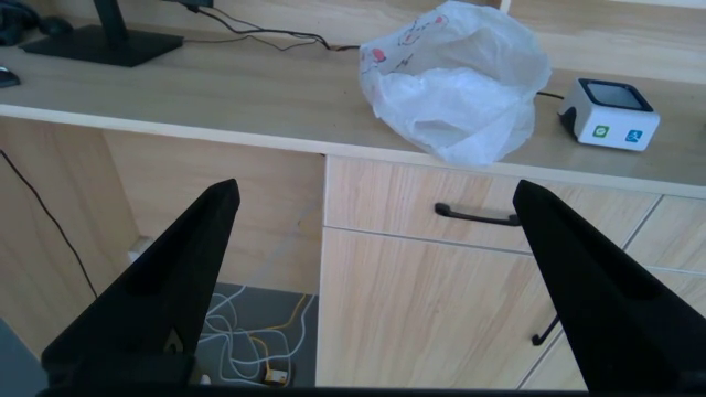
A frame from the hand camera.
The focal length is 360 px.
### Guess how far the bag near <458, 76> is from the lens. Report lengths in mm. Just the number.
421

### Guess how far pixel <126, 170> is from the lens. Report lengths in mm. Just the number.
1140

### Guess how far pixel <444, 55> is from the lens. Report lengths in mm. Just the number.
626

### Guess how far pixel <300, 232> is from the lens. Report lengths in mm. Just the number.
1228

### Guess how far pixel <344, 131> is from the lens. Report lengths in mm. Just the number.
510

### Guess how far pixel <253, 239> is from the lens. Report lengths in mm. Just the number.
1279

